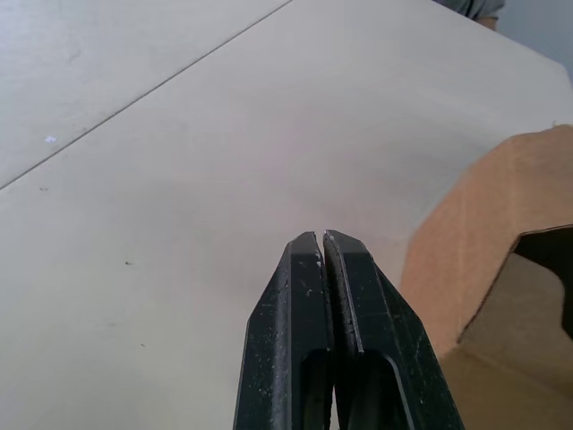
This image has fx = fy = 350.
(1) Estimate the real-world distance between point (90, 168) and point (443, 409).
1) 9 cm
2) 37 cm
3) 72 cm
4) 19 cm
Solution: 4)
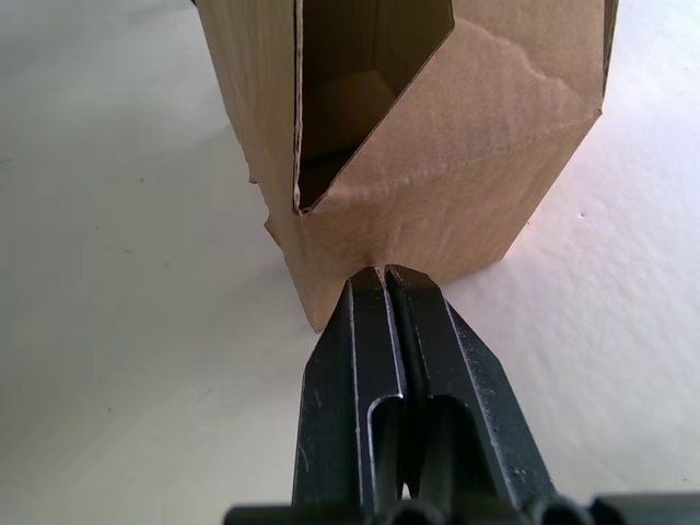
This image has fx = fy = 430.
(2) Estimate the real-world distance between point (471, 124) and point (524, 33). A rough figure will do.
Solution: 2 cm
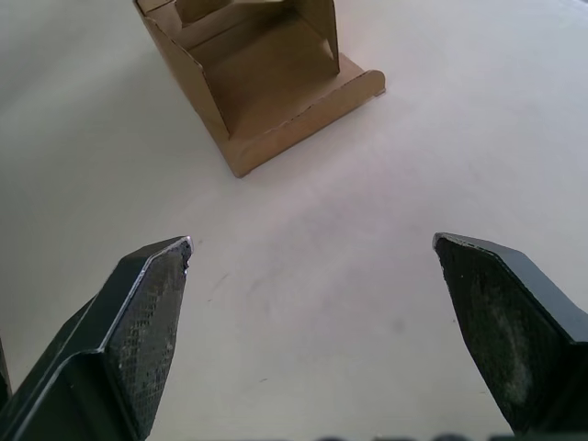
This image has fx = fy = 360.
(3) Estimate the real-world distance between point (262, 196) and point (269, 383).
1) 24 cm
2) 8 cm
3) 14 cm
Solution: 2)
